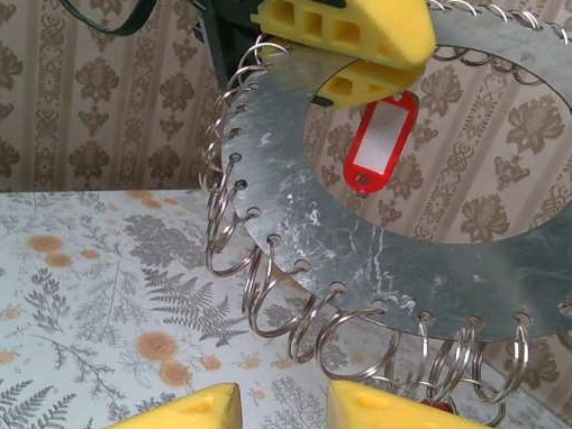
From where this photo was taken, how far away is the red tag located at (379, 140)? 19.7 centimetres or so.
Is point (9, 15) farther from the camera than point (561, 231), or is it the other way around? It's point (9, 15).
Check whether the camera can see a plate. Yes
